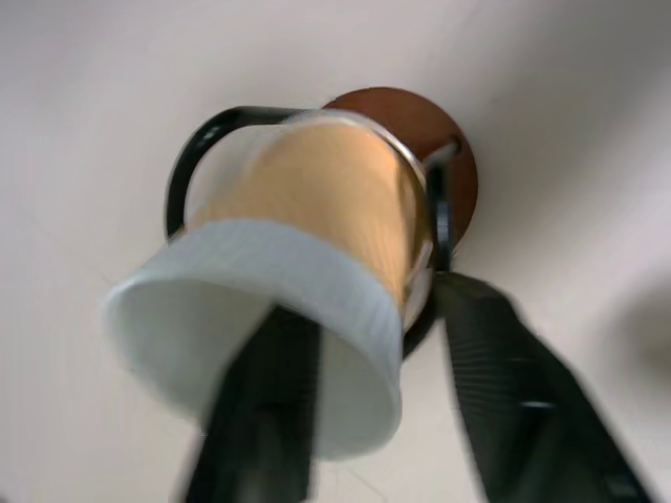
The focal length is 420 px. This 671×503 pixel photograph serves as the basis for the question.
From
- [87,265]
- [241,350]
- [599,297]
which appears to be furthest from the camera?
[87,265]

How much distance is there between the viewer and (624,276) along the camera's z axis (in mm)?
218

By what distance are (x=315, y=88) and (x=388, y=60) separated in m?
0.046

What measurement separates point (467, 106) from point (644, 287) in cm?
13.6

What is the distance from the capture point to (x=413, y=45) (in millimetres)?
225

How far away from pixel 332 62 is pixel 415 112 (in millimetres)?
59

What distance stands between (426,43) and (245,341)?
212 mm

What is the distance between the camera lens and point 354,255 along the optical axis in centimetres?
8.2

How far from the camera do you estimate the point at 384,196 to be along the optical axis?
11.5 centimetres

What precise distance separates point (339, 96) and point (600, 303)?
187 mm

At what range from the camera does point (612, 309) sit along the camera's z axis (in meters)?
0.225

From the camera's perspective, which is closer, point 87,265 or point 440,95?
point 440,95

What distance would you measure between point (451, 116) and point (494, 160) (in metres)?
0.034

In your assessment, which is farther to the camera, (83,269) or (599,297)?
(83,269)

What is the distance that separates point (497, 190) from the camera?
0.751 feet

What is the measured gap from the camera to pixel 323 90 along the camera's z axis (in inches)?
9.73

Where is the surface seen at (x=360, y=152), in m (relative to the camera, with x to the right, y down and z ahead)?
(0.007, -0.030, 0.124)

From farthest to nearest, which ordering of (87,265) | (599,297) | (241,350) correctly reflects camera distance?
1. (87,265)
2. (599,297)
3. (241,350)

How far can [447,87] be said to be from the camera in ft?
0.739

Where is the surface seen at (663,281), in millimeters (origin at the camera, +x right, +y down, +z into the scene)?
(172, 15, 214)

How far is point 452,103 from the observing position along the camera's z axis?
0.227 meters

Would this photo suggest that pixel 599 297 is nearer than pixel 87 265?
Yes

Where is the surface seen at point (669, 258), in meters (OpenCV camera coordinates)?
(0.172, 0.003, 0.210)
